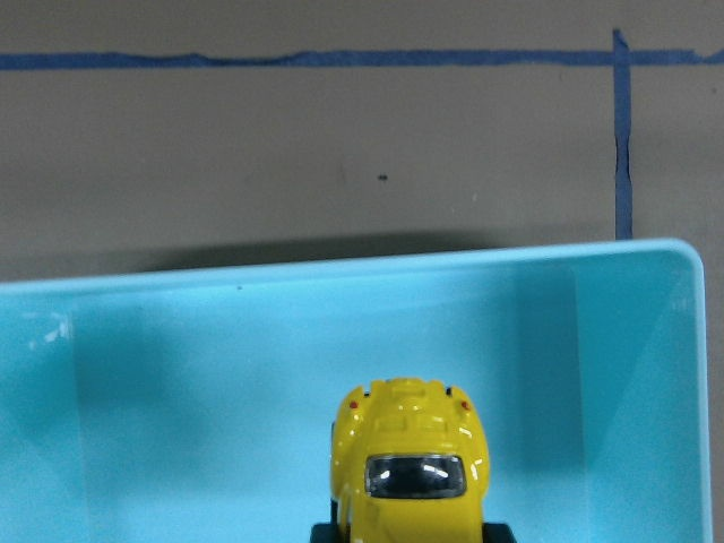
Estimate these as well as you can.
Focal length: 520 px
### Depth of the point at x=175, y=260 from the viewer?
26.7 cm

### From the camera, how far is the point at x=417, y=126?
26.9 cm

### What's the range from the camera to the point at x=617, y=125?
27.5 cm

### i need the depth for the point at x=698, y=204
27.7 cm

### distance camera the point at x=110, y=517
26.8 cm

